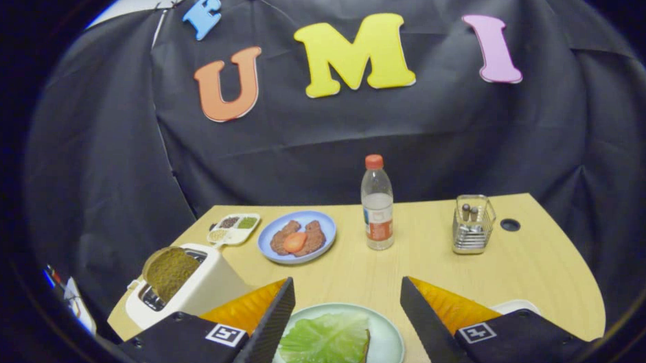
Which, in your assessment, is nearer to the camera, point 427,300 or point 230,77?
point 427,300

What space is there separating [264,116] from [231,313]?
2.549 ft

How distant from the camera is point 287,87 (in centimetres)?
70.3

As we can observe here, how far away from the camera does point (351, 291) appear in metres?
0.367

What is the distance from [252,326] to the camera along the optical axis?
79mm

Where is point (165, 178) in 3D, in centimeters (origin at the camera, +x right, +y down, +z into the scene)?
(-76.8, -2.2, 86.0)

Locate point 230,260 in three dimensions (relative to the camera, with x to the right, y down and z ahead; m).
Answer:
(-0.255, 0.238, 0.521)

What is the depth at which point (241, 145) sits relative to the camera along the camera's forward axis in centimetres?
82.2

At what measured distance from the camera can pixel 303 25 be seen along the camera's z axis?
579 mm

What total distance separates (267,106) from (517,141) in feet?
3.019

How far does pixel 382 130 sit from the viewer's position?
2.230 ft

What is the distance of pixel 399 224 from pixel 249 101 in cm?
70.5

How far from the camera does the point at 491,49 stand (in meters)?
0.415

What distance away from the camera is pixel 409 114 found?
63.1cm

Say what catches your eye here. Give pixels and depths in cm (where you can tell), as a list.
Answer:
- wire holder (473, 224)
- brown bread slice (170, 272)
- pale green plate (388, 353)
- white toaster (206, 287): 24.5 cm
- water bottle (378, 206)
- seasoning dish (234, 228): 63.3 cm

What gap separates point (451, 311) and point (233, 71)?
954 mm

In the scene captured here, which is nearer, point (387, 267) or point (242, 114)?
point (387, 267)

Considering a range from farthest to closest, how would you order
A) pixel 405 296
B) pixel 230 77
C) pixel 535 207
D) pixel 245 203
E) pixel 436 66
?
pixel 245 203 → pixel 230 77 → pixel 436 66 → pixel 535 207 → pixel 405 296
